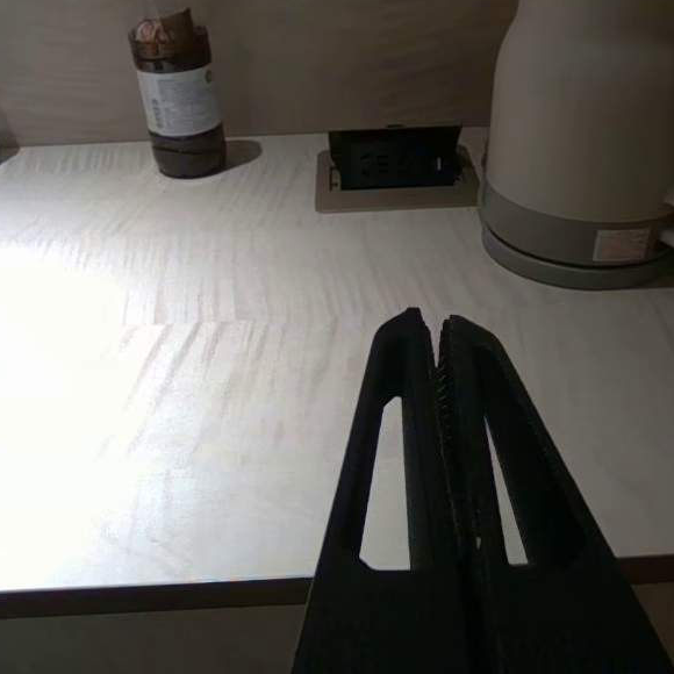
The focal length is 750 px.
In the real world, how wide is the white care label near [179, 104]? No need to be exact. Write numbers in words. Six centimetres.
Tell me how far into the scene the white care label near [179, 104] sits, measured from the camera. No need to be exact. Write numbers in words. Sixty-two centimetres.
